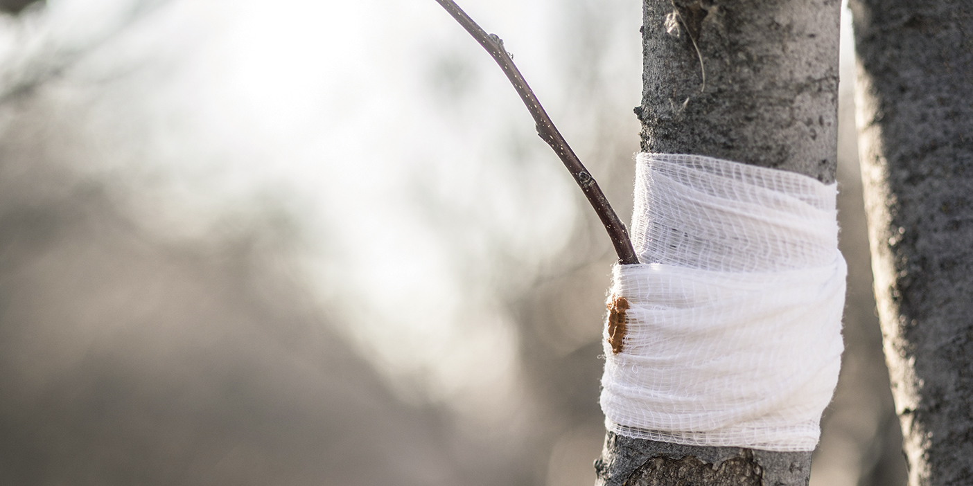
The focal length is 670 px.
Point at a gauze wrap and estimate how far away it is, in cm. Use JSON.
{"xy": [727, 308], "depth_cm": 28.9}
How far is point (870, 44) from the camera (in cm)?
34.2
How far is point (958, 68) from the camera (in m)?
0.322
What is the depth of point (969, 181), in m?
0.312
